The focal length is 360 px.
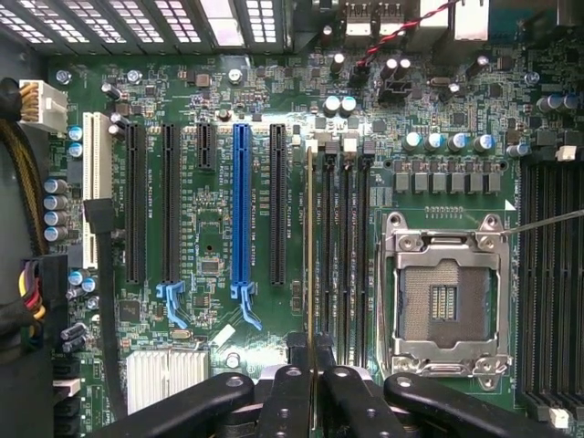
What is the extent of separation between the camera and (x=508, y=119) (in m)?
0.21

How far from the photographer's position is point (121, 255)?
0.689ft

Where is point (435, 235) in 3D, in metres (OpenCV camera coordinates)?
(0.083, 0.007, 0.205)

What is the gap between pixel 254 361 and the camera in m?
0.21

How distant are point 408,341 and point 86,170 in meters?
0.20

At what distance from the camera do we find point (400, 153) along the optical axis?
0.21 meters

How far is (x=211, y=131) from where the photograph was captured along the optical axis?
20.4 centimetres

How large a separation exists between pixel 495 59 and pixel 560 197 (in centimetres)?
8.8

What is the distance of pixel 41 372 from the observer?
18.1 centimetres

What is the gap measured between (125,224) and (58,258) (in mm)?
42

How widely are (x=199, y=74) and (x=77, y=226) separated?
11.5 cm

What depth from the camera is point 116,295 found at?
210 millimetres

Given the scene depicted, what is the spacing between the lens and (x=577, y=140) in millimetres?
204

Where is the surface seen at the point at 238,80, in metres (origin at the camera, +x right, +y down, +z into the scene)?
(-0.030, -0.083, 0.207)

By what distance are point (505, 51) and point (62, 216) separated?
0.27m

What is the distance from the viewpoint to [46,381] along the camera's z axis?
184 millimetres

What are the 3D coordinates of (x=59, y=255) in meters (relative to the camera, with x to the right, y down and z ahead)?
(-0.132, 0.019, 0.203)

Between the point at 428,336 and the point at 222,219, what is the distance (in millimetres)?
137
